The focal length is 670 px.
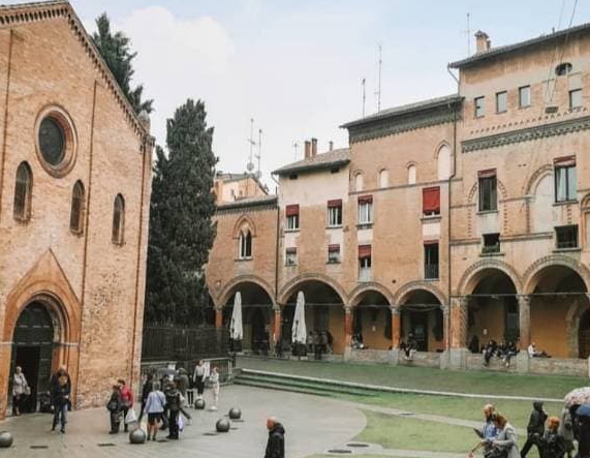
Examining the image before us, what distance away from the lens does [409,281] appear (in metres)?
38.8

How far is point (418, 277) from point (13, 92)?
24.9 meters

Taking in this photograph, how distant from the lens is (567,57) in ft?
110

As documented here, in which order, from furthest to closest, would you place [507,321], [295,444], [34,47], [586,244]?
[507,321], [586,244], [34,47], [295,444]

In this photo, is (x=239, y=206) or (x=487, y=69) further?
(x=239, y=206)

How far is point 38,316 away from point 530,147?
25.2 m

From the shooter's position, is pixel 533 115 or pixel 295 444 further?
pixel 533 115

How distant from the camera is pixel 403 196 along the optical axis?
39925 mm

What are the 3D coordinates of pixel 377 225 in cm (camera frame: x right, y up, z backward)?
(508, 19, -4104)

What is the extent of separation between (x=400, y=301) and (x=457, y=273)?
410 centimetres

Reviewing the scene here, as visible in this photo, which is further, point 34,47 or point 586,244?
point 586,244

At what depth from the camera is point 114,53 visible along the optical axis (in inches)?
1335

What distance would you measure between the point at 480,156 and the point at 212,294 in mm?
22396

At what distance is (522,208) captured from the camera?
34488 mm

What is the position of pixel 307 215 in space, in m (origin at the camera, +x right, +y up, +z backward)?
(0.84, 0.90, -45.12)

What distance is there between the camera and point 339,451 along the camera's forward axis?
1634 centimetres

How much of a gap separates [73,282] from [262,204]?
2521cm

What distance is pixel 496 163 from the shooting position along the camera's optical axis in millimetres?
35872

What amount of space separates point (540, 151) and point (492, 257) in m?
6.03

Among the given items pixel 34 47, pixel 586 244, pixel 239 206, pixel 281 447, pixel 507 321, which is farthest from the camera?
pixel 239 206

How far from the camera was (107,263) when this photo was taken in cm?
2535

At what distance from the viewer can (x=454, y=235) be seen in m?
37.3

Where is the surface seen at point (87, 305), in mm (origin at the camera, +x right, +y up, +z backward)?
(-7389, -2723, -23934)
